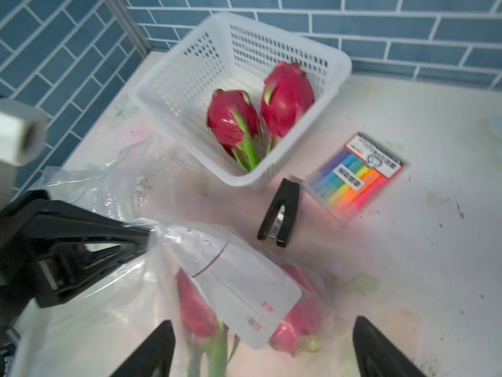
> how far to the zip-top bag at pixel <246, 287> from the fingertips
That's about 9.6cm.
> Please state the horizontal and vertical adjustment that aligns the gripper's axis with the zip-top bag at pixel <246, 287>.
Go 1.0cm left and 5.8cm down.
